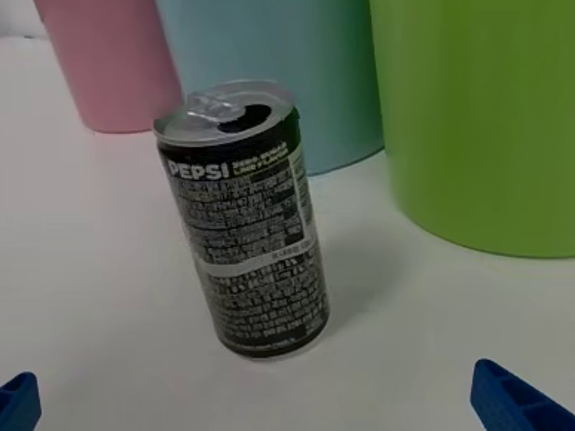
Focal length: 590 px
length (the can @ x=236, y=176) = 11cm.
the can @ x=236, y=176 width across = 5cm.
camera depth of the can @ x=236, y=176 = 19cm.
